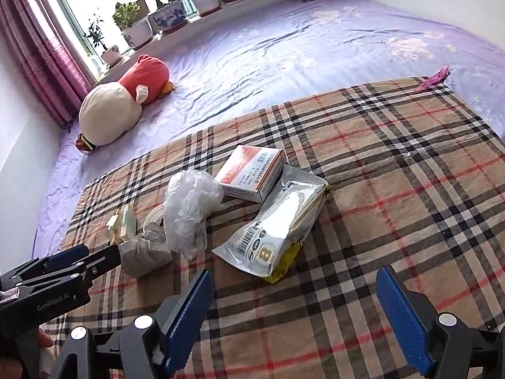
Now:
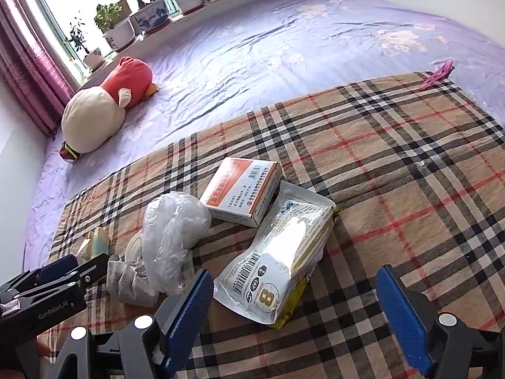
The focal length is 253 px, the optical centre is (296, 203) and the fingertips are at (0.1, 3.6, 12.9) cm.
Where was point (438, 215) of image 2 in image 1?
[419, 197]
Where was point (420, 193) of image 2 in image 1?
[404, 178]
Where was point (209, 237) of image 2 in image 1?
[220, 211]
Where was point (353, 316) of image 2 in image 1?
[338, 277]
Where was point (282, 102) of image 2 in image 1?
[290, 101]
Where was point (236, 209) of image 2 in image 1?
[245, 186]
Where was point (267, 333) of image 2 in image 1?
[264, 289]
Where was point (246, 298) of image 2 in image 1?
[248, 256]
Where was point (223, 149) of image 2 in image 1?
[236, 139]
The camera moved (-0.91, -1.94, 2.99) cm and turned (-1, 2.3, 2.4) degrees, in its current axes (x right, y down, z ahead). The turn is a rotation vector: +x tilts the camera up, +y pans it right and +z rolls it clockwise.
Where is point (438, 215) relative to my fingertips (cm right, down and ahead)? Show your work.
Same point in image 1: (419, 197)
Lens distortion: too large to triangulate
Depth ≈ 14.8 cm
Right of the camera ≈ 9.4 cm
Down from the camera ≈ 0.8 cm
From the fingertips = (right, down, depth) − fingertips = (9.4, 0.8, 14.8) − (0.1, 3.6, 12.9) = (9.3, -2.8, 1.9) cm
Between the fingers? no
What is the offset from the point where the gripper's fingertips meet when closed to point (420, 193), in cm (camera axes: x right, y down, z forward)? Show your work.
Same point in image 1: (404, 178)
Lens distortion: too large to triangulate
Depth ≈ 16.1 cm
Right of the camera ≈ 8.6 cm
Down from the camera ≈ -0.7 cm
From the fingertips = (right, down, depth) − fingertips = (8.6, -0.7, 16.1) − (0.1, 3.6, 12.9) = (8.5, -4.3, 3.2) cm
Between the fingers? no
